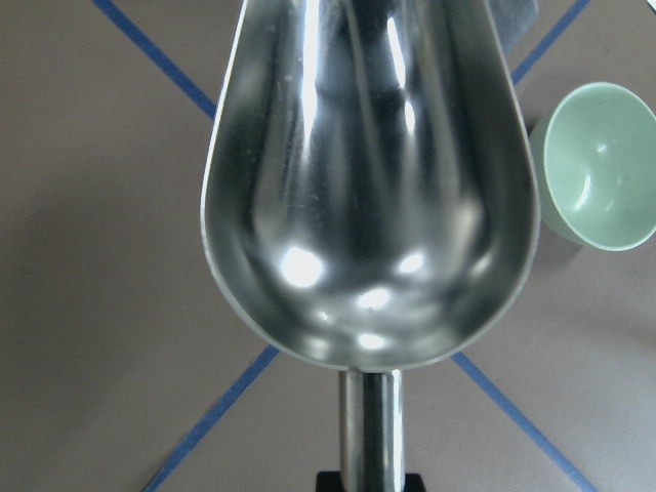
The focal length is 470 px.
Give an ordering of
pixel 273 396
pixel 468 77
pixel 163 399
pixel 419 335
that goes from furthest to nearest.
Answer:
pixel 273 396 > pixel 163 399 > pixel 468 77 > pixel 419 335

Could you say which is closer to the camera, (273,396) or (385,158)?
(385,158)

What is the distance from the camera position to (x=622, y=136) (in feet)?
1.353

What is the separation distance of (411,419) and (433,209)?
11.05 inches

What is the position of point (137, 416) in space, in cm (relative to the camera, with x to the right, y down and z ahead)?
(-12.8, 11.5, 31.6)

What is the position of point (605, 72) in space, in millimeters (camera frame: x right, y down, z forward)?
(263, -164, 450)

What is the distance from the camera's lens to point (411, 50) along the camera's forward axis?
15.3 centimetres

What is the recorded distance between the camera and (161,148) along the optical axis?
12.89 inches

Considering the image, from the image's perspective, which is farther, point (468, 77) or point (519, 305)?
point (519, 305)

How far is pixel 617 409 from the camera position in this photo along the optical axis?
440mm

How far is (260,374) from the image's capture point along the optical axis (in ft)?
1.123

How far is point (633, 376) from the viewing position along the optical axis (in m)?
0.447

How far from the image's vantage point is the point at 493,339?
1.319ft

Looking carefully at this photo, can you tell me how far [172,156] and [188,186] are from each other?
0.023 metres

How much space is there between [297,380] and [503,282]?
248 mm

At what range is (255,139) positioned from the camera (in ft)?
0.469

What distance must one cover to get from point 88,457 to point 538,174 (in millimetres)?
378

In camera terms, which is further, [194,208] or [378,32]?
[194,208]

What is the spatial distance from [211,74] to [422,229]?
25.8cm

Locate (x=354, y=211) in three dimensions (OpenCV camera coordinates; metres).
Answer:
(0.007, -0.010, 0.142)

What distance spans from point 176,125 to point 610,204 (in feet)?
1.204

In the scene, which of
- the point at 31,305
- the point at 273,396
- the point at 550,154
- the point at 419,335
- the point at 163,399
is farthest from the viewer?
the point at 550,154

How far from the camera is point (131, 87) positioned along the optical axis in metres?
0.323
